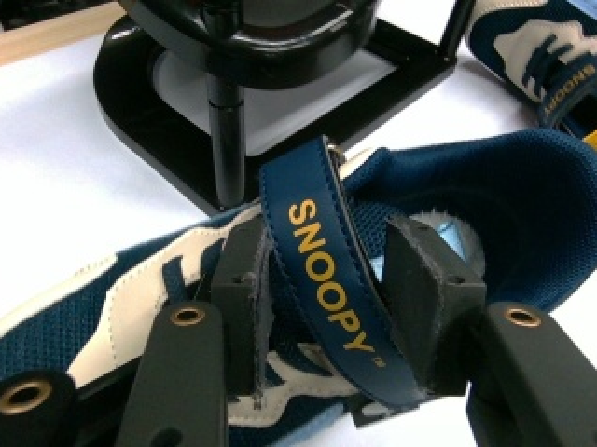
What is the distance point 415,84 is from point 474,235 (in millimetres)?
209

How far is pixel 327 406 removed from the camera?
14.8cm

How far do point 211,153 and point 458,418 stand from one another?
0.641 feet

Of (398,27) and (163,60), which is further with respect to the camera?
(398,27)

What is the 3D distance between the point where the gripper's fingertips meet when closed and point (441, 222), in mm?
62

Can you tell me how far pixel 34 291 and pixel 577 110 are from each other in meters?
0.365

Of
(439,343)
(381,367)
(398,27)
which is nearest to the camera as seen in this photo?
(439,343)

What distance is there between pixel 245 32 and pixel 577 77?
0.777ft

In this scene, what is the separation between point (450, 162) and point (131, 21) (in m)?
0.321

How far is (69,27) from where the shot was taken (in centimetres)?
35.5

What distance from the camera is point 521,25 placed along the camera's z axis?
30.6 cm

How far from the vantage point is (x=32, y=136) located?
26.5 cm

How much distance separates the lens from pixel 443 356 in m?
0.077

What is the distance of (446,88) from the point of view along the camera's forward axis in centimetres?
34.3

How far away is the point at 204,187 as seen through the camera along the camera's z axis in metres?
0.234

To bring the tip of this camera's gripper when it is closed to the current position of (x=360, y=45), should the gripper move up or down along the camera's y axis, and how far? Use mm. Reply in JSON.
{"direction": "up", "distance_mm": 90}

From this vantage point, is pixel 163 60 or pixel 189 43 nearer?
pixel 189 43

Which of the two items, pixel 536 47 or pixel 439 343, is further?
pixel 536 47

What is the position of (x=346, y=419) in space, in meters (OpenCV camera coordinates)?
(0.021, 0.086, 0.176)

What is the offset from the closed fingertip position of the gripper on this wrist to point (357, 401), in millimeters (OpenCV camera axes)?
(14, 60, 40)

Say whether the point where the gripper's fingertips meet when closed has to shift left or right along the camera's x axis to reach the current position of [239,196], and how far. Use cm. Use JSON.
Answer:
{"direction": "left", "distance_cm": 4.0}

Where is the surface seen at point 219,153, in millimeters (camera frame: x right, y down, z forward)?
(-39, -34, 197)

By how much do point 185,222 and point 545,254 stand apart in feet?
0.582

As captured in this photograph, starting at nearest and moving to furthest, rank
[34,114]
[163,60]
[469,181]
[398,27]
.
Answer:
[469,181], [34,114], [163,60], [398,27]

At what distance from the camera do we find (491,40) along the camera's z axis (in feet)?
1.076

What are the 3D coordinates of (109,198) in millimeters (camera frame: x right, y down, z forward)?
(-113, -15, 239)

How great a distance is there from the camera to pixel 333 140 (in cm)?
27.4
